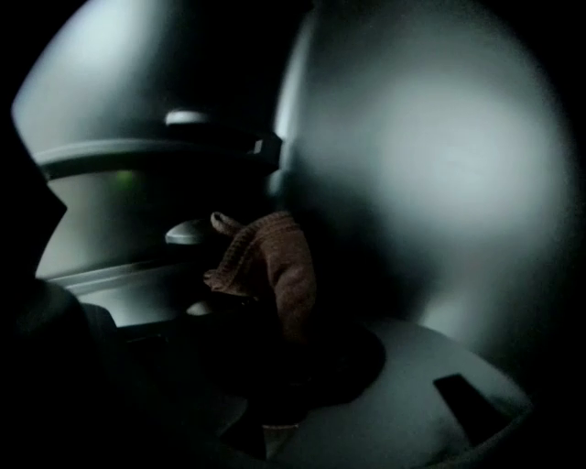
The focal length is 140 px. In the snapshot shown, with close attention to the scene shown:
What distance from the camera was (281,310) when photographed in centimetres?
8.6

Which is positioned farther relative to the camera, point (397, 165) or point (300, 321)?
point (300, 321)

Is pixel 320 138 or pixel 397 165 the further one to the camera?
pixel 320 138

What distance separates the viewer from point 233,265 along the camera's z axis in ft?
0.34

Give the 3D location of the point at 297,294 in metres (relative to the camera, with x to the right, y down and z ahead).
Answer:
(0.003, 0.042, 0.088)

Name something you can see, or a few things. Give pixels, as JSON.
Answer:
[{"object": "fridge", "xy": [120, 220]}, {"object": "pale inner wall", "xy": [430, 182]}]

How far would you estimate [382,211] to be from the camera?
0.204 ft

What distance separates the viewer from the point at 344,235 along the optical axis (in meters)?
0.08

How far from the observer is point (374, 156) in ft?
0.20

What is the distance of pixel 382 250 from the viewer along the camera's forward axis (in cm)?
6.4

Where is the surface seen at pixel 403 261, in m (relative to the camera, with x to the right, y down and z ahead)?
(0.054, 0.014, 0.057)

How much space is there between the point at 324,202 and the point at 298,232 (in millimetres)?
30

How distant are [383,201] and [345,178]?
0.03m

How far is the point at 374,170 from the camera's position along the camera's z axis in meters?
0.06

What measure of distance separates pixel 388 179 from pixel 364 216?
0.075 ft

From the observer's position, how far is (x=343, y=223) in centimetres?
7.8

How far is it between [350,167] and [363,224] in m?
0.03

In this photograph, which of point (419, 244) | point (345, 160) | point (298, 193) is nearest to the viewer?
point (419, 244)
